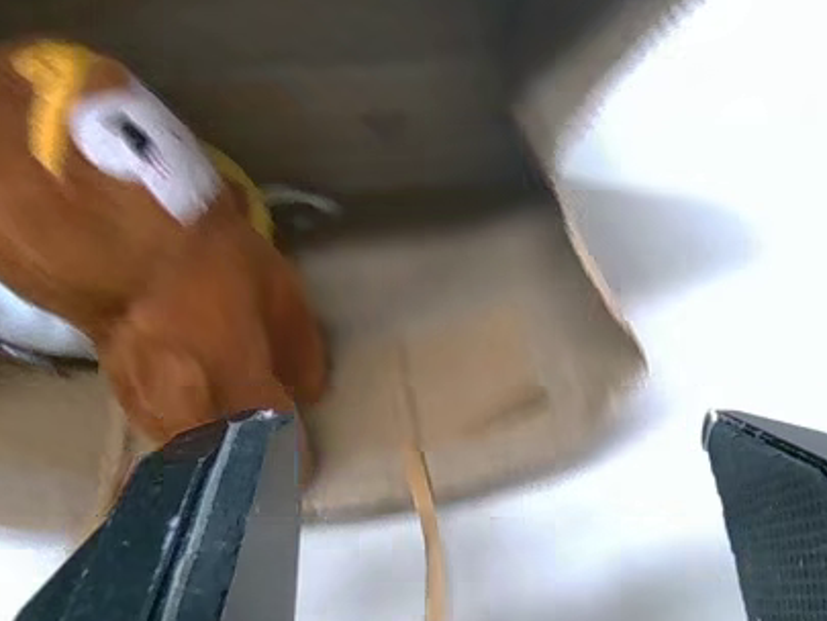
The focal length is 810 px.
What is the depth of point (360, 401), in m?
0.21
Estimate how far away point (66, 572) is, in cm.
6.5
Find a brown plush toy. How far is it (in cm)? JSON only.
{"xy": [86, 219], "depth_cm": 16.5}
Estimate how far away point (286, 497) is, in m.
0.09
